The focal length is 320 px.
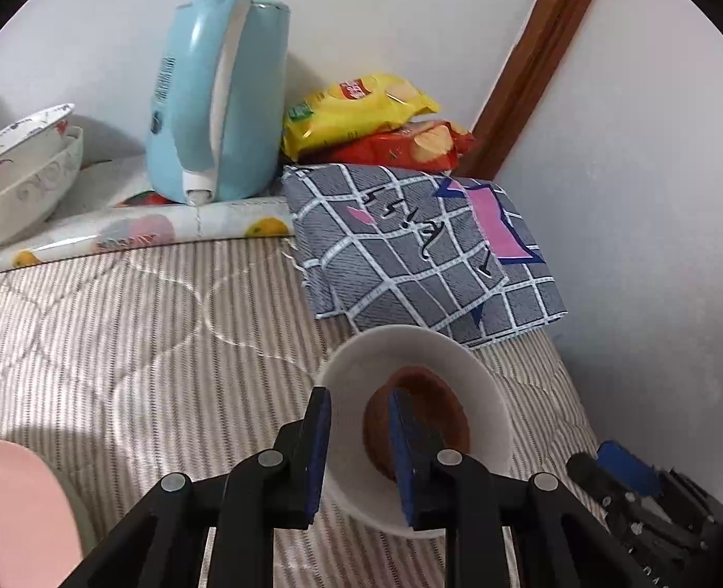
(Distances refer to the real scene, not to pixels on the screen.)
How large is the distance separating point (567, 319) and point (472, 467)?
17.83 inches

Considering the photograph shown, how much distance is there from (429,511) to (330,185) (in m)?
0.241

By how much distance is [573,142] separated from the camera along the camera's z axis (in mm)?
363

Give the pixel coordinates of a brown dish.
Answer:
(416, 397)

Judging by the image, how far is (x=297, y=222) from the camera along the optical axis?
0.828 feet

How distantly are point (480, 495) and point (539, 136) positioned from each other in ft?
1.765

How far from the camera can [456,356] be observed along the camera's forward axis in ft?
0.642

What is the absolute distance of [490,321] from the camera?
0.955 ft

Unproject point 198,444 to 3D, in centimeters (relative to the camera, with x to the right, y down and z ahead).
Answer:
(-10.0, 9.1, 16.2)

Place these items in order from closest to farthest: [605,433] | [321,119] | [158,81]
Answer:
[158,81] → [321,119] → [605,433]

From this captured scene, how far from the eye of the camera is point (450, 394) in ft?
0.618

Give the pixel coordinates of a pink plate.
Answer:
(4,517)

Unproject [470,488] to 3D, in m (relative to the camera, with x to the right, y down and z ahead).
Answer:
(0.026, 0.045, 0.062)

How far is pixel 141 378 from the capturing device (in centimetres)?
17.3

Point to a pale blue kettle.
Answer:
[218, 99]

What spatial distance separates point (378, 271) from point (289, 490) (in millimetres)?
168

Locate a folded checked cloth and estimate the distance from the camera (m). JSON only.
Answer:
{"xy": [416, 246], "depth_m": 0.277}

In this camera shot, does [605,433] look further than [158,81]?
Yes

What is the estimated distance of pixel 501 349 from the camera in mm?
289

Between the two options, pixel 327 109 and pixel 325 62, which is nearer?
pixel 327 109

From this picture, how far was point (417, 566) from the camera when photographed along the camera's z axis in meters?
0.148

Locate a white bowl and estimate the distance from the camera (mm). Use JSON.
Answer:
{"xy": [473, 376], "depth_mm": 192}
